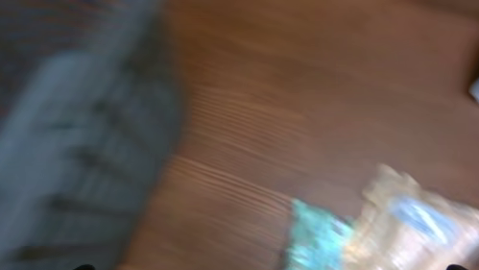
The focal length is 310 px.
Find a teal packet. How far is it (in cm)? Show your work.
Location: (321, 232)
Opposite edges: (286, 250), (340, 262)
Size in the image = √((340 − 286)² + (262 − 250)²) = 55 px
Real size ≈ 7.2 cm
Distance from the camera = focal length × real size / size in the image = 310 × 7.2 / 55 = 40.6 cm
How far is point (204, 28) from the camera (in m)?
0.49
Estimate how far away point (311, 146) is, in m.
0.45
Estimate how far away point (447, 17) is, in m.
0.50
